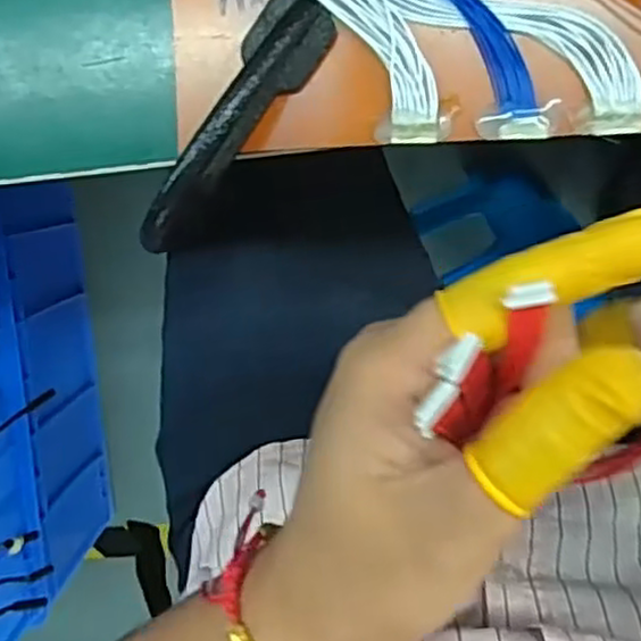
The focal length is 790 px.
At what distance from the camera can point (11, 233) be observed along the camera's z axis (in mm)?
830

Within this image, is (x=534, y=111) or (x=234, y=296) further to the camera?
(x=234, y=296)

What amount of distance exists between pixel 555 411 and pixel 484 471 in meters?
0.02

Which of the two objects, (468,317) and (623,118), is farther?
(623,118)

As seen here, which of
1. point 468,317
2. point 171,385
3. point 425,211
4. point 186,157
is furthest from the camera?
point 425,211

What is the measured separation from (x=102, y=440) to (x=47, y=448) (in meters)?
0.16

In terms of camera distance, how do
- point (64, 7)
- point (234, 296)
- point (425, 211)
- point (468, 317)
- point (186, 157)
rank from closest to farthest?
1. point (468, 317)
2. point (186, 157)
3. point (64, 7)
4. point (234, 296)
5. point (425, 211)

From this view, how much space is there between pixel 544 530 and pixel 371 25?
23.9cm

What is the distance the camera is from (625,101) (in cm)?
24.5

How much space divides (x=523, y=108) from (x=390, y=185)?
314mm

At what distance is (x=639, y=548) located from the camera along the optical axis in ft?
1.23

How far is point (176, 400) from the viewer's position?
0.51 m

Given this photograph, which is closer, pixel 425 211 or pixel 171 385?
pixel 171 385

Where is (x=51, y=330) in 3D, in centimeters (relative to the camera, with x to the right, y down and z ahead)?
(-31.6, 0.9, 92.1)

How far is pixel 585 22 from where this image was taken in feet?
0.80

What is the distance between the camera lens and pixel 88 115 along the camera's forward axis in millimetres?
277

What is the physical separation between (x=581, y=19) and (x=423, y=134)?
0.06 m

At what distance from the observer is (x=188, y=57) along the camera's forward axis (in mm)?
259

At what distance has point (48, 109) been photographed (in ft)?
0.91

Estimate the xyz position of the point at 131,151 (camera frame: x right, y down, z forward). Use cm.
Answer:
(-6.9, -6.2, 27.8)

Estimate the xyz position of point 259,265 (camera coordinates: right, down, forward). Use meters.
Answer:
(-0.036, -0.034, 0.466)

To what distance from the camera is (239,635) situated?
254 millimetres

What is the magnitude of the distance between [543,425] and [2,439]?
0.73m
